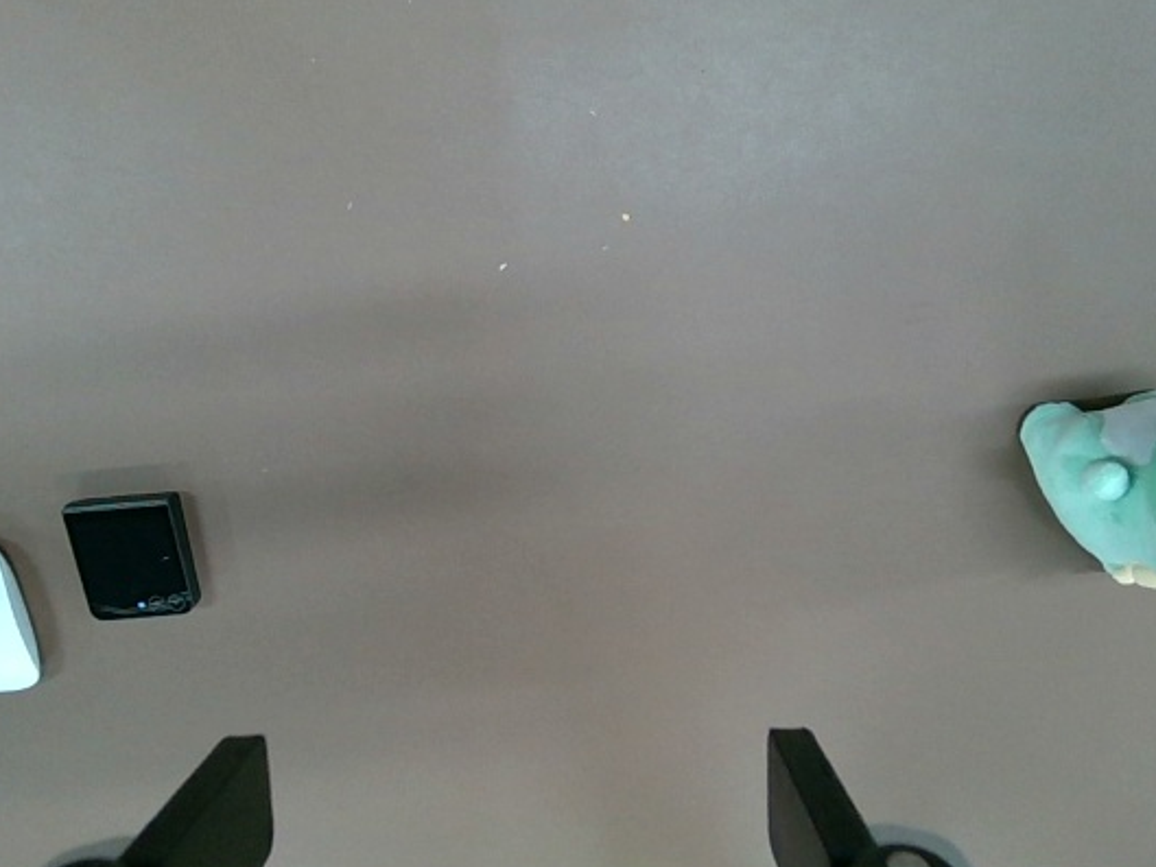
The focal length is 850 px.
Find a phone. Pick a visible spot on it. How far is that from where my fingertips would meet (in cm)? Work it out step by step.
Where the fingertips would meet: pixel (519, 747), depth ≈ 16.4 cm
Phone: pixel (130, 544), depth ≈ 54.8 cm
Forward = object depth - fingertip depth = 54.8 - 16.4 = 38.4 cm
Right of the fingertips ≈ -28.0 cm
Down from the fingertips ≈ 0.9 cm
Total distance = √(forward² + right² + down²) = √(38.4² + (-28.0)² + 0.9²) = 47.5 cm
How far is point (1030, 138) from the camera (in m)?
0.50
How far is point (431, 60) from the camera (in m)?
0.49
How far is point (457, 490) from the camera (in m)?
0.56
